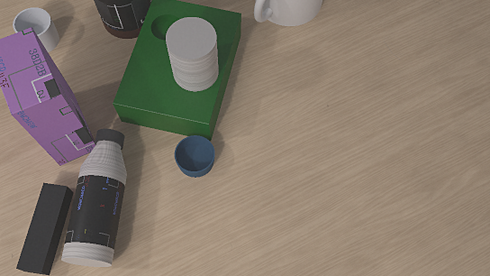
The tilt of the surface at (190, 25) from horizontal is 0°.
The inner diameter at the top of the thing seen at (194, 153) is 4.2 cm.
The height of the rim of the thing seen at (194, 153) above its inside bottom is 1.7 cm.
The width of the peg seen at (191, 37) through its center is 5.1 cm.
